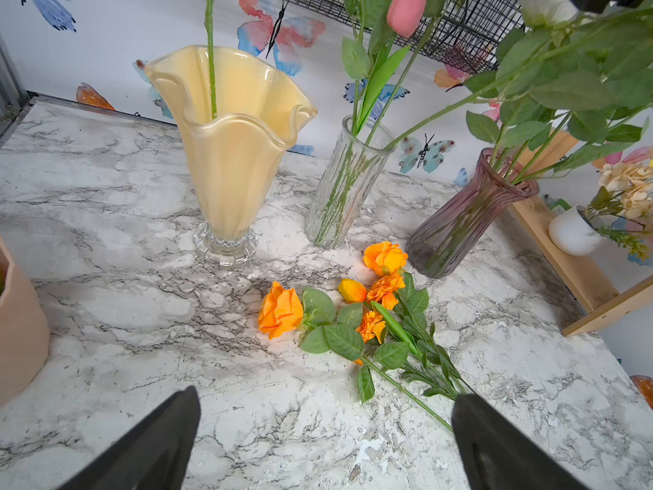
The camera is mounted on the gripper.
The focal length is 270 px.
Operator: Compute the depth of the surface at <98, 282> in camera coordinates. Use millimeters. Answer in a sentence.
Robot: In this image, the depth of the surface at <98, 282> is roughly 323 millimeters.
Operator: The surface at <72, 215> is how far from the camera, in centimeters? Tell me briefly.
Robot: The surface at <72, 215> is at a depth of 35.9 centimeters.
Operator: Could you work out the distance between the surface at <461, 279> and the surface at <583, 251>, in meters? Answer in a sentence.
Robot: The vector from the surface at <461, 279> to the surface at <583, 251> has a length of 0.290 meters.
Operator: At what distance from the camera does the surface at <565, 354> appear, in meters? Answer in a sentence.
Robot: The surface at <565, 354> has a depth from the camera of 0.523 meters.
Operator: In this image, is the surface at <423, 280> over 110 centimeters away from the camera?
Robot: No.
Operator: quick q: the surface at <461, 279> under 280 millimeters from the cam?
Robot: No.
